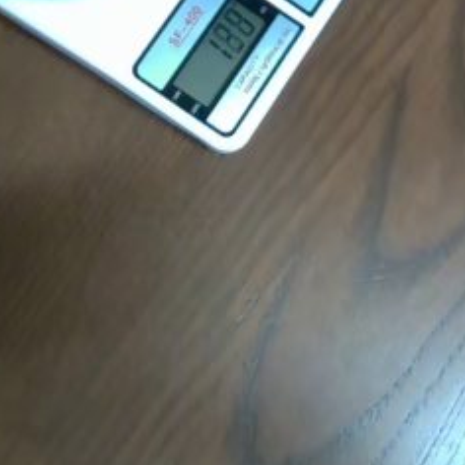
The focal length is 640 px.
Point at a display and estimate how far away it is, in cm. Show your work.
Location: (233, 34)
Edge pixels: (191, 95), (249, 10)
Apparent size = sqrt((249 - 191)**2 + (95 - 10)**2) = 103 px
True size ~ 5.0 cm
Depth = focal length * true size / apparent size = 640 * 5.0 / 103 = 31.1 cm
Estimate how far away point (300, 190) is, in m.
0.31
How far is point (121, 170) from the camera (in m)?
0.31
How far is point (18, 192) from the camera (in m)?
0.30
